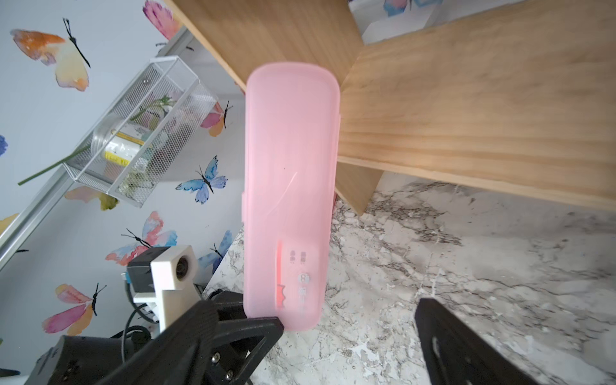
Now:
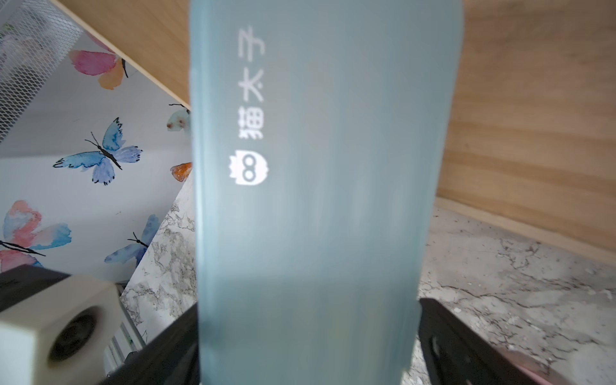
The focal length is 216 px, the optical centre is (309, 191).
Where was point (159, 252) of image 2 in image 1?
[234, 258]
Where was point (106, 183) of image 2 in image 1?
[202, 202]
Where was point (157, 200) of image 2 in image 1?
[232, 219]
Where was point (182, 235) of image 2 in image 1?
hidden
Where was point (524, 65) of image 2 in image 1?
[489, 104]
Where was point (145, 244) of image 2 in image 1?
[221, 254]
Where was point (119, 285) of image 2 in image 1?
[199, 286]
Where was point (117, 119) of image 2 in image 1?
[216, 157]
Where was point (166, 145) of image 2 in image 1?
[243, 176]
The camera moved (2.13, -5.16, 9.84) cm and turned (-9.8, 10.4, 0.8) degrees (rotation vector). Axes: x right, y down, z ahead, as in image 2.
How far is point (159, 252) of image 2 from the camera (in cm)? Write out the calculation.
Same point in image 1: (234, 258)
Lens distortion: small
Corrected for the turn = (234, 258) rotated by (9.8, -10.4, -0.8) degrees = (191, 224)
Disparity in x = 191 - 159 = 32 px
Pixels from centre = 191 - 309 = -118 px
Depth = (focal length * move right - pixels from centre * move ahead) / disparity = (216 * 2.13 - (-118) * 9.84) / 32 = (460.08 - (-1161.12)) / 32 = 1621.2 / 32 = 50.7 cm
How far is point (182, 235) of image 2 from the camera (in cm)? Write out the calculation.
Same point in image 1: hidden, so can't triangulate
Depth ≈ 48.5 cm
